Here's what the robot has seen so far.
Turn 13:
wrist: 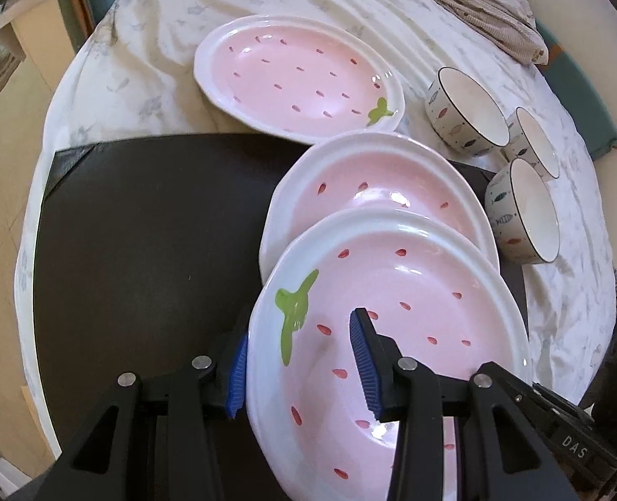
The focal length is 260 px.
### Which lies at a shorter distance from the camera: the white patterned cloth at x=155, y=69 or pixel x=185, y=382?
Pixel x=185, y=382

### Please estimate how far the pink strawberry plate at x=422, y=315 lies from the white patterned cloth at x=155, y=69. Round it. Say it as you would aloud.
Thirty centimetres

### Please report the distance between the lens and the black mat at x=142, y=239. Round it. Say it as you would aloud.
Fifteen centimetres

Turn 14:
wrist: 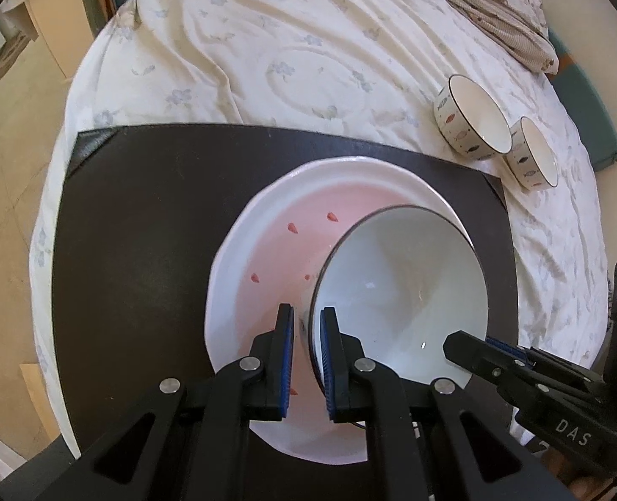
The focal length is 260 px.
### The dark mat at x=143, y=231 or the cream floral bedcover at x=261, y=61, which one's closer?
The dark mat

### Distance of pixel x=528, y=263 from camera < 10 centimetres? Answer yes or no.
No

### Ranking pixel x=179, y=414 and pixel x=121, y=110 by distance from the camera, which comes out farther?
Pixel x=121, y=110

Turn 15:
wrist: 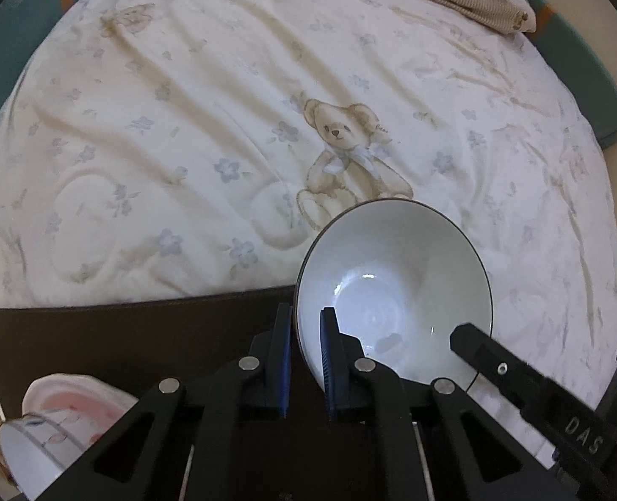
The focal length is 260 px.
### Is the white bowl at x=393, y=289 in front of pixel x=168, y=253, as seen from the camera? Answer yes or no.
Yes

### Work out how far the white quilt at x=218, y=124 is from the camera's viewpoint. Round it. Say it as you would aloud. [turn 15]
Twenty centimetres

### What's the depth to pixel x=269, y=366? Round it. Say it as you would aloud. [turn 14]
Eight centimetres

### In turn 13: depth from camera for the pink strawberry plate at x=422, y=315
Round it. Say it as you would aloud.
Fifteen centimetres

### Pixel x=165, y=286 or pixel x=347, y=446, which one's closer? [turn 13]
Pixel x=347, y=446

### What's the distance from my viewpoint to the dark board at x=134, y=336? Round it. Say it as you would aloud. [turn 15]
Sixteen centimetres

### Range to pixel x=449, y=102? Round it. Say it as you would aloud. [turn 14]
Twenty-two centimetres

